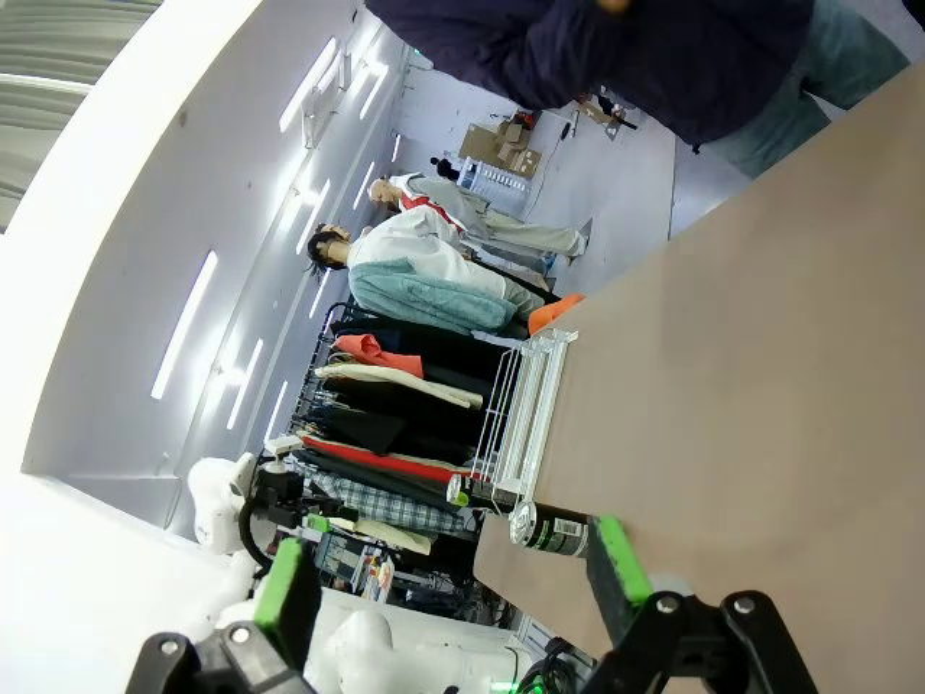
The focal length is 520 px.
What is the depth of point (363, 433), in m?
1.826
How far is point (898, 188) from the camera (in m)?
0.324
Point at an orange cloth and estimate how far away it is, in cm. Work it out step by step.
Position in the image: (364, 347)
Edge pixels: (340, 337), (422, 373)
Size in the image = √((422 − 340)² + (373 − 337)²) = 90 px
True size ≈ 34.5 cm
Distance = focal length × true size / size in the image = 520 × 34.5 / 90 = 199.3 cm
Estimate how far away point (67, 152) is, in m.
1.728
